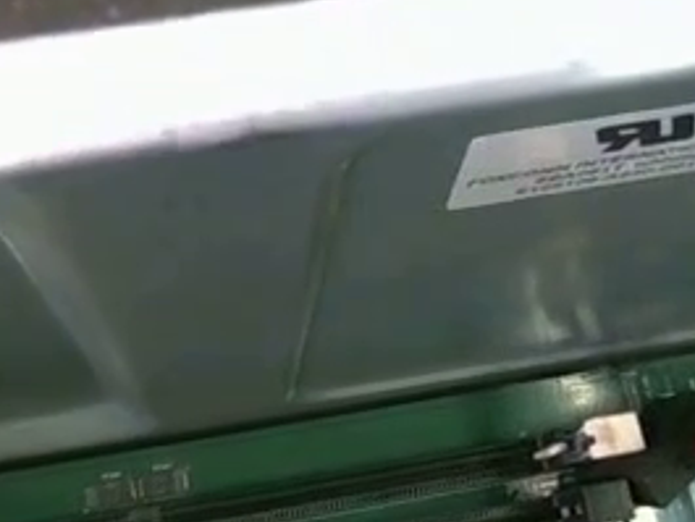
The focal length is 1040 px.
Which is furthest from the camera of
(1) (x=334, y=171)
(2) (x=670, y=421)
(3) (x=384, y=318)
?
(2) (x=670, y=421)

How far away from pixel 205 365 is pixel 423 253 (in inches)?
1.65

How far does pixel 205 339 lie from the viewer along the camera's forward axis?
12.1cm

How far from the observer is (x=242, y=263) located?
98mm

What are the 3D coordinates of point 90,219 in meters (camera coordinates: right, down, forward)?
(-0.021, -0.003, 0.084)

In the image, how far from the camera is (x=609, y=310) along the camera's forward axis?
0.152 m

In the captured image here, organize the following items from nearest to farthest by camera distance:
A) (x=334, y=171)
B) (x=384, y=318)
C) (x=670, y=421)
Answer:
(x=334, y=171) → (x=384, y=318) → (x=670, y=421)

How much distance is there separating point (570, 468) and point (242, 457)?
0.183ft

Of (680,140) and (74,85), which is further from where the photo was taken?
(680,140)

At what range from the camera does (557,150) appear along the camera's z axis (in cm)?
8.3

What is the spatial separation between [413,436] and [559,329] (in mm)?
38

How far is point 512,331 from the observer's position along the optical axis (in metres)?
0.155

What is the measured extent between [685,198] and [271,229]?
4.2cm

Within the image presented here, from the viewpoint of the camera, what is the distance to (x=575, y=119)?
0.078 m

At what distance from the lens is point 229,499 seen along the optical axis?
0.580 feet

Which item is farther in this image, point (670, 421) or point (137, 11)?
point (670, 421)

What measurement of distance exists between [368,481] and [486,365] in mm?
28

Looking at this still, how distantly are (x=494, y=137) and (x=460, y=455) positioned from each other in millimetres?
113

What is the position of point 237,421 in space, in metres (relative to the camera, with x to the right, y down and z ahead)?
(-0.019, 0.027, 0.178)

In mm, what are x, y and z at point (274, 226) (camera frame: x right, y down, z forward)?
(-6, -3, 91)

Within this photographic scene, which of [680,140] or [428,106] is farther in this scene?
[680,140]

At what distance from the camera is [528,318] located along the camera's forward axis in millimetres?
146

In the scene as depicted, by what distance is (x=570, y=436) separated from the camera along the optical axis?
0.569 ft
